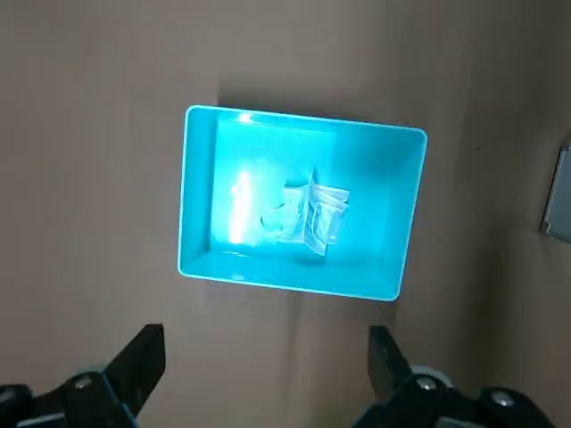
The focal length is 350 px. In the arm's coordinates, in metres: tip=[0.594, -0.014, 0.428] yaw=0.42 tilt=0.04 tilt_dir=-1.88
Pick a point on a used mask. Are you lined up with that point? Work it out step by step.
Used mask: at (308, 218)
Going straight down, the gripper lands at: (294, 208)
Gap right in the picture ≈ 0.023 m
Gap up in the picture ≈ -0.017 m
Picture right, in the arm's axes = (cos(yaw), sin(yaw)) = (cos(0.42), sin(0.42)) = (0.913, 0.408)
Picture up, in the arm's axes = (-sin(yaw), cos(yaw)) = (-0.408, 0.913)
Move = gap right · picture right + gap up · picture up = 0.023 · (0.913, 0.408) + (-0.017) · (-0.408, 0.913) = (0.028, -0.006) m
Goal = tip + move = (0.594, -0.014) + (0.028, -0.006) = (0.622, -0.020) m
Length of the move = √(0.028² + (-0.006)²) = 0.029 m
Lined up (within 0.02 m)? 0.029 ≥ 0.02, so no
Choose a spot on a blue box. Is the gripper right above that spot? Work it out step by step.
Blue box: at (285, 277)
Going straight down, the gripper lands at: (294, 208)
Gap right in the picture ≈ -0.011 m
Gap up in the picture ≈ -0.099 m
Picture right, in the arm's axes = (cos(yaw), sin(yaw)) = (cos(0.42), sin(0.42)) = (0.913, 0.408)
Picture up, in the arm's axes = (-sin(yaw), cos(yaw)) = (-0.408, 0.913)
Move = gap right · picture right + gap up · picture up = -0.011 · (0.913, 0.408) + (-0.099) · (-0.408, 0.913) = (0.030, -0.095) m
Goal = tip + move = (0.594, -0.014) + (0.030, -0.095) = (0.624, -0.109) m
Length of the move = √(0.030² + (-0.095)²) = 0.100 m
Lined up (within 0.02 m)? 0.100 ≥ 0.02, so no
